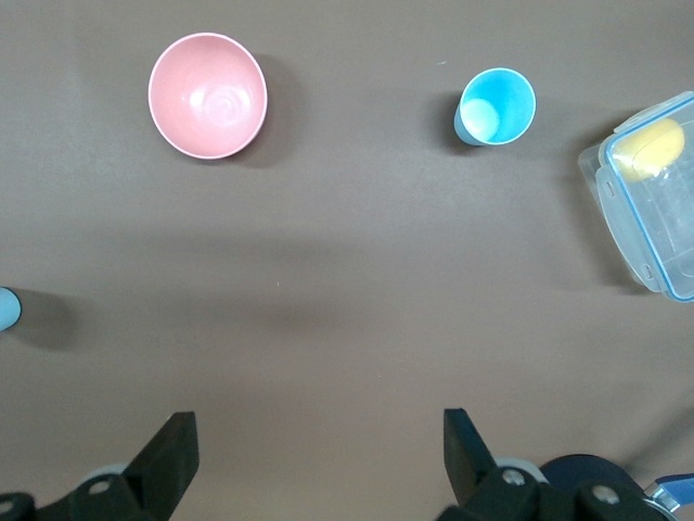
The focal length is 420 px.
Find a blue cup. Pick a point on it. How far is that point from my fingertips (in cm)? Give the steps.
Where the fingertips would meet: at (322, 415), depth ≈ 16.4 cm
Blue cup: at (495, 113), depth ≈ 49.5 cm
Forward = object depth - fingertip depth = 49.5 - 16.4 = 33.1 cm
Right of the fingertips ≈ 18.3 cm
Down from the fingertips ≈ -23.6 cm
Straight-line distance = sqrt(forward^2 + right^2 + down^2) = sqrt(33.1^2 + 18.3^2 + (-23.6)^2) = 44.6 cm
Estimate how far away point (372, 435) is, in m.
0.57
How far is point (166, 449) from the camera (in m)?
0.12
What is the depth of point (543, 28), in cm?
48.3
